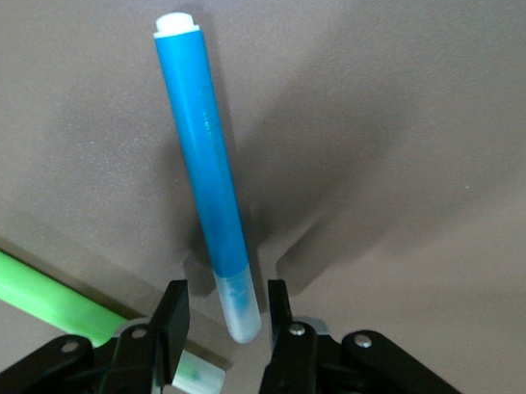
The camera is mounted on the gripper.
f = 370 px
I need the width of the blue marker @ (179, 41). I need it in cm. The blue marker @ (179, 41): about 1.5 centimetres.
